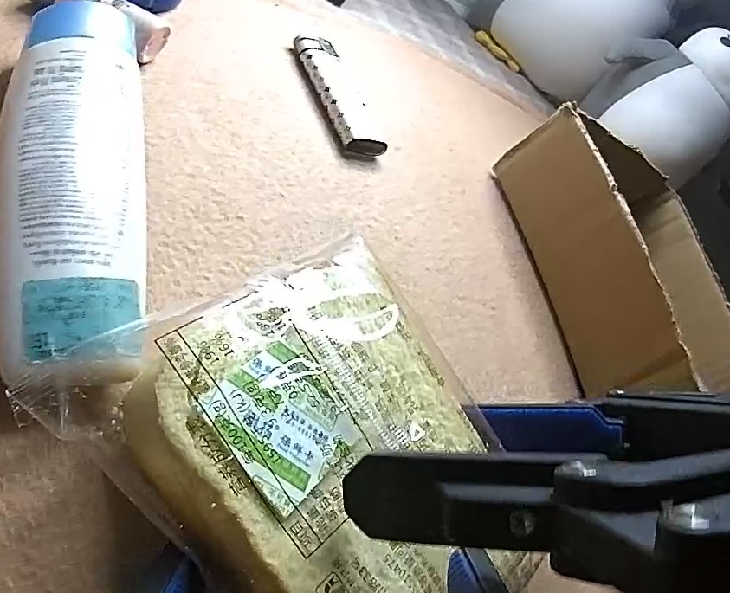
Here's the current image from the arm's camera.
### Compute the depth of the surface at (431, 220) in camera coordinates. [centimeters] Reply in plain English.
Roughly 25.1 cm.

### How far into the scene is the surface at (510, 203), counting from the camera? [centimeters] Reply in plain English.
30.3 cm, roughly.

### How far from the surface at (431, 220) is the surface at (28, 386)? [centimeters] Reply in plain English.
Best guess: 19.0 cm.

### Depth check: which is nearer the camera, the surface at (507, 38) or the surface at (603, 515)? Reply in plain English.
The surface at (603, 515) is nearer.

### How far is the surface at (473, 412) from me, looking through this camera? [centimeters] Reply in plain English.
It's about 14.7 cm away.

